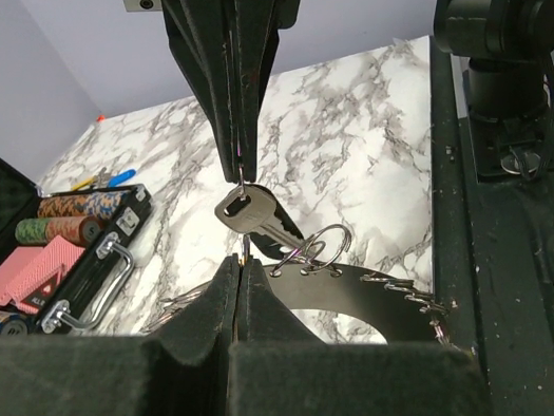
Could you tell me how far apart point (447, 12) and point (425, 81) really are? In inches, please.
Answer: approximately 7.2 inches
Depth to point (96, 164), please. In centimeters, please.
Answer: approximately 73.6 centimeters
